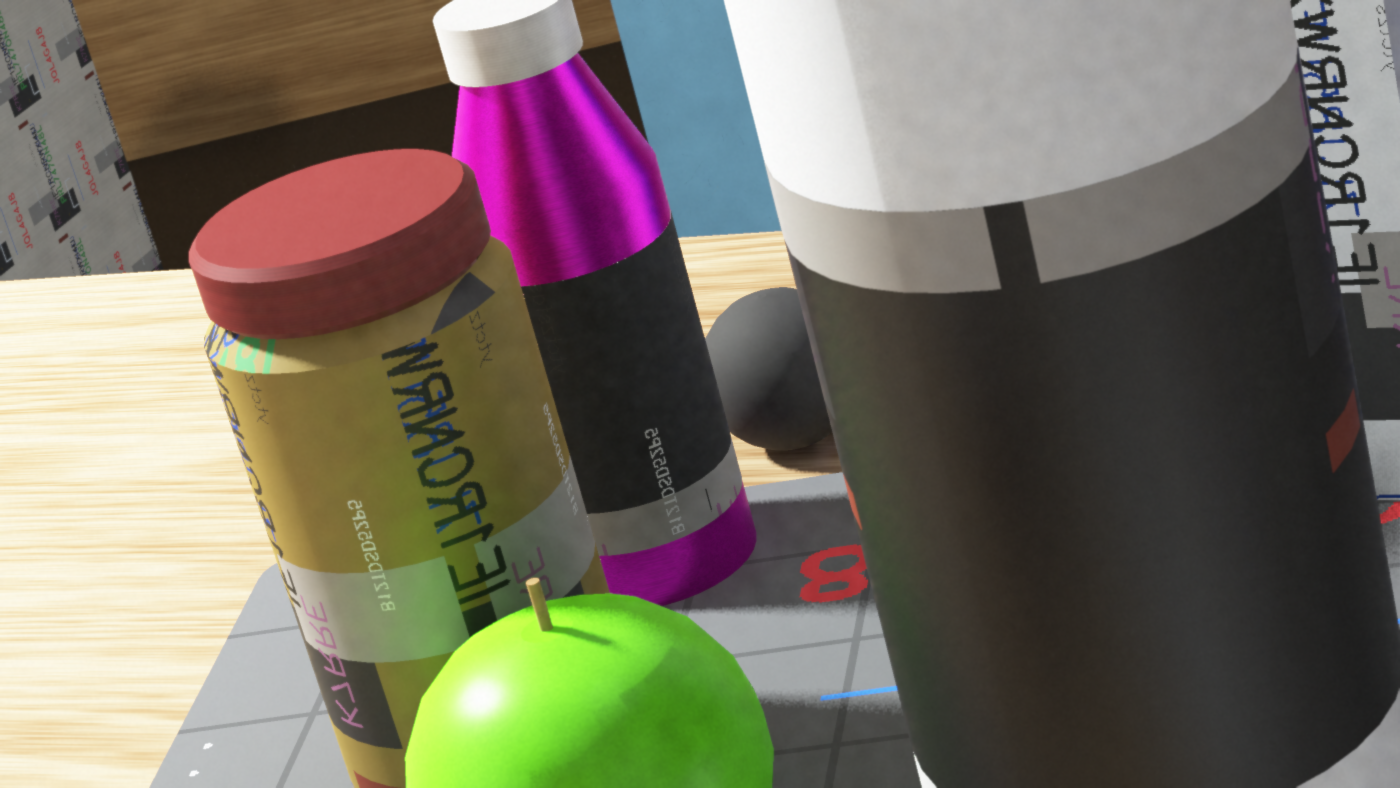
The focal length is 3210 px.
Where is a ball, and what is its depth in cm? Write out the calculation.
Pixel: (768, 372)
Endpoints: (746, 295), (785, 449)
Size in the image = √((785 - 746)² + (449 - 295)²) = 159 px
Actual size ≈ 3.8 cm
Depth = focal length · actual size / size in the image = 3210 · 3.8 / 159 = 76.7 cm
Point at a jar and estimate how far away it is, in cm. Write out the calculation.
Pixel: (389, 427)
Endpoints: (259, 510), (556, 409)
Size in the image = √((556 - 259)² + (510 - 409)²) = 314 px
Actual size ≈ 6.2 cm
Depth = focal length · actual size / size in the image = 3210 · 6.2 / 314 = 63.4 cm
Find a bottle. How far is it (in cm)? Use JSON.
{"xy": [601, 296], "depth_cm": 69.8}
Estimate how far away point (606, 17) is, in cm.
400.1
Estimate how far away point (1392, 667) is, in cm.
54.8
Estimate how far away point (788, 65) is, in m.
0.49
